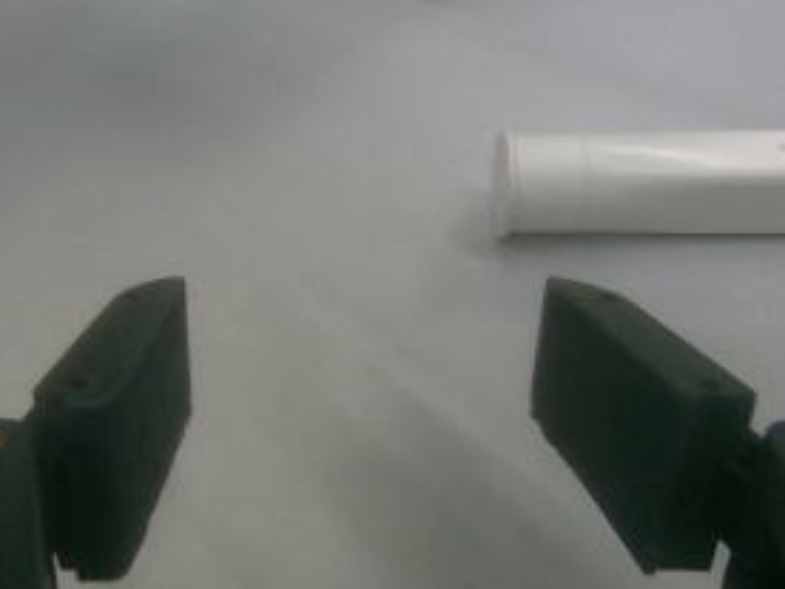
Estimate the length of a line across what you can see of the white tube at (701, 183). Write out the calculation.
True span ≈ 2.5 cm
Edge pixels: (701, 132), (701, 234)
Span in pixels = 234 - 132 = 102 px
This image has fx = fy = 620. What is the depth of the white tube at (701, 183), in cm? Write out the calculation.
Distance from the camera = focal length · true span / span in pixels = 620 · 2.5 / 102 = 15.2 cm
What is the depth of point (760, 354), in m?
0.134
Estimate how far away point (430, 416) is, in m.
0.135
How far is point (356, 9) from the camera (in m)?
0.252
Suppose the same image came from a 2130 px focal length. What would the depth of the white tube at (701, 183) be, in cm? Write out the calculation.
Distance from the camera = focal length · true span / span in pixels = 2130 · 2.5 / 102 = 52.2 cm
